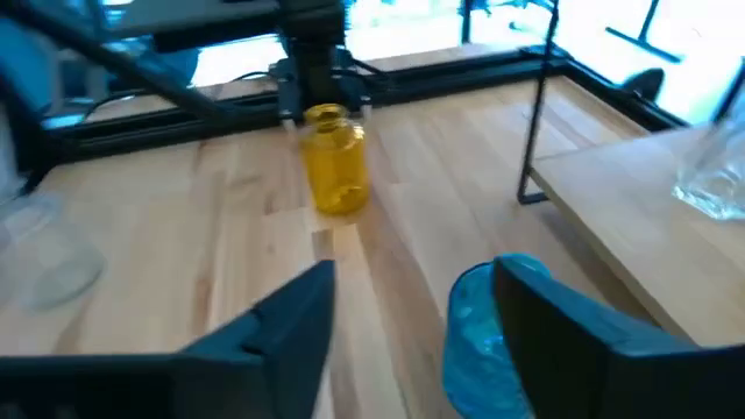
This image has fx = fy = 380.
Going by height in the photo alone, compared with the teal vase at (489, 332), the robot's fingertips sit higher.
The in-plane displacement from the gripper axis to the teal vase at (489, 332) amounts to 42 mm to the right and 63 mm down.
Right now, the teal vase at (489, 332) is 93 mm from the gripper tips.
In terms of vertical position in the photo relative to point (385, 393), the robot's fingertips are further up.
